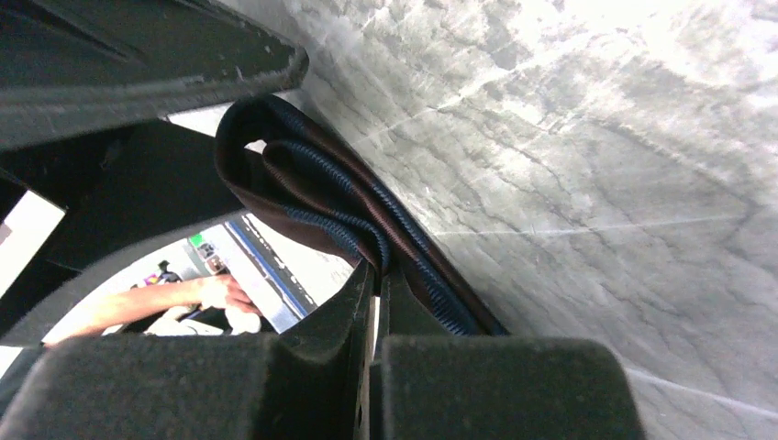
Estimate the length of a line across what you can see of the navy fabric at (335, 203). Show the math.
True span ≈ 10.8 cm
Endpoints: (221, 123), (491, 313)
Apparent span = √((491 − 221)² + (313 − 123)²) = 330 px
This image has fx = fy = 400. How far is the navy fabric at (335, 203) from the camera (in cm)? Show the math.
Distance from the camera = focal length × true span / apparent span = 400 × 10.8 / 330 = 13.1 cm
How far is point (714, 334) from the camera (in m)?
0.071
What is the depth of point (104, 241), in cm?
14.8
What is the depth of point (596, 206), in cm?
7.3
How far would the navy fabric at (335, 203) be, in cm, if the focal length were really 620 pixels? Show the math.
Distance from the camera = focal length × true span / apparent span = 620 × 10.8 / 330 = 20.3 cm
